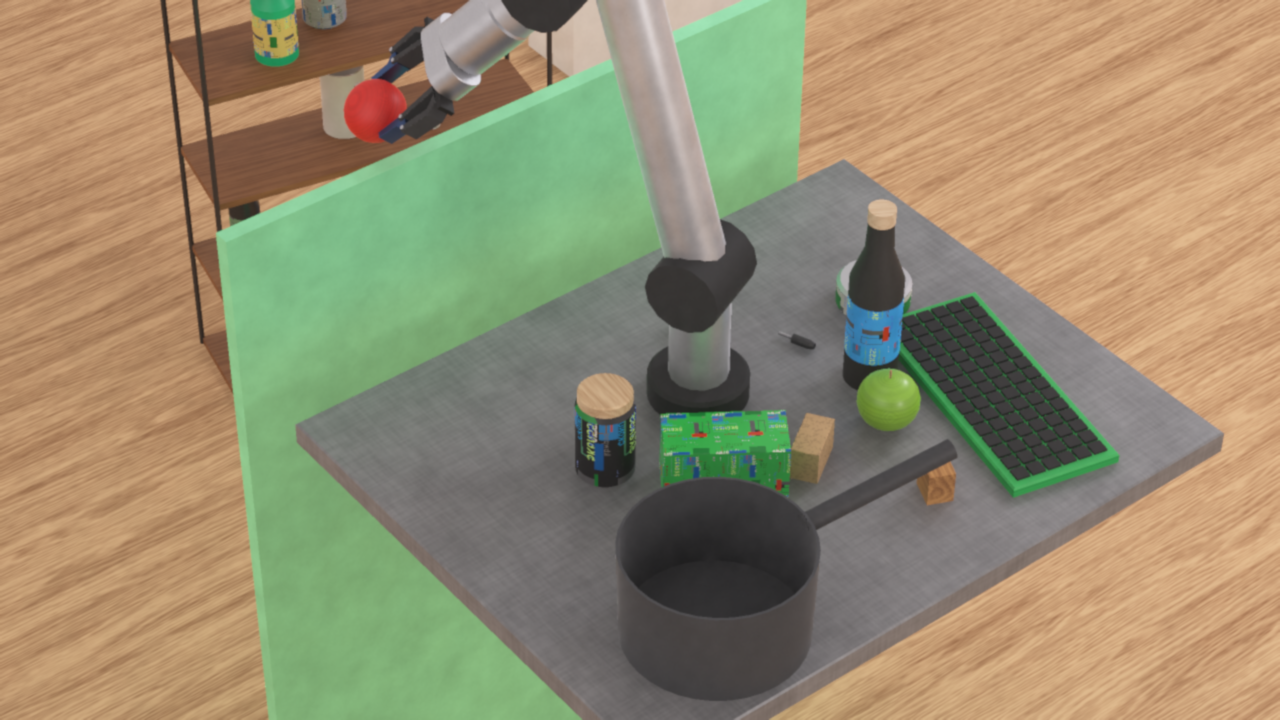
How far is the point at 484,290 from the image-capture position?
134.20 inches

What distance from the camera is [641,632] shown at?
2.863 meters

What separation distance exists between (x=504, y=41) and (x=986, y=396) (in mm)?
646

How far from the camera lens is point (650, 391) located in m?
3.191

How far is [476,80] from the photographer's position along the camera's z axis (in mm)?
3127

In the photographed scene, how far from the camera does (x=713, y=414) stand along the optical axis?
10.124 ft

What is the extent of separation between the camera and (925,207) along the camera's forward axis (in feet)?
16.372

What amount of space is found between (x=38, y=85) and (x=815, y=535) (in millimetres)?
2733

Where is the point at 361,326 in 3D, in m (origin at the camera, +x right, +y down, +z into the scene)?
(-0.311, -0.037, 3.308)

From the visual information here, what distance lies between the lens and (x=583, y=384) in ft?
10.046

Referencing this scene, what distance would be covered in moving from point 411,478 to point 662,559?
29.9 cm

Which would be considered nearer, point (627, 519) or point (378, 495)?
point (627, 519)

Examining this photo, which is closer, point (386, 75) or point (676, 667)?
point (676, 667)

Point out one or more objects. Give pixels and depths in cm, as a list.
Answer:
- block (938, 485): 307.6 cm
- plug (799, 340): 327.8 cm

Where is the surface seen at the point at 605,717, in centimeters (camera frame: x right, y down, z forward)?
(-3.3, 34.6, 286.2)

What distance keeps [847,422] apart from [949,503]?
161 millimetres

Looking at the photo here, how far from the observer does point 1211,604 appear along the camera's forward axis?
4.282 meters

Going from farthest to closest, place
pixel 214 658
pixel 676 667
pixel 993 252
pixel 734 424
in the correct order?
1. pixel 993 252
2. pixel 214 658
3. pixel 734 424
4. pixel 676 667
